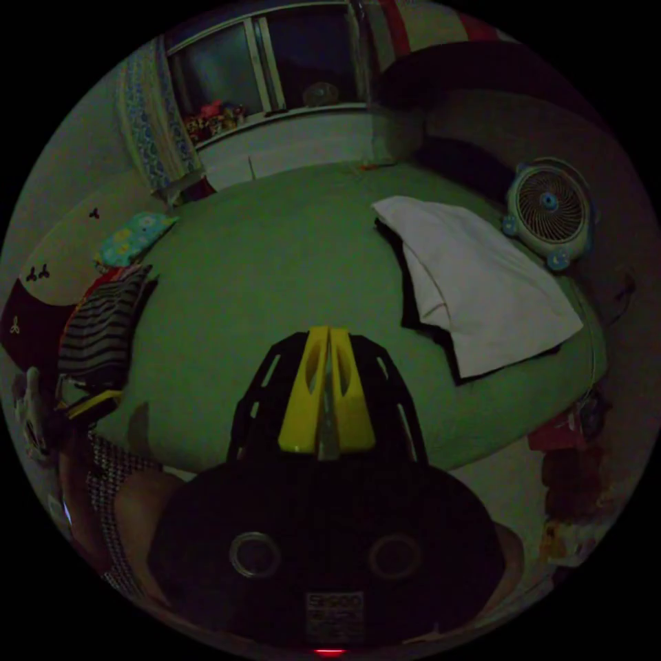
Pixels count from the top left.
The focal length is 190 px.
**The surface at [191, 402] further away than the surface at [186, 191]? True or false?**
False

**Going by depth from the camera, is the surface at [253, 368] the nearer one relative to the surface at [330, 228]? True or false?**
True

**From this vantage point, how far off is the surface at [224, 428]? Answer in cm.**
25.4 centimeters

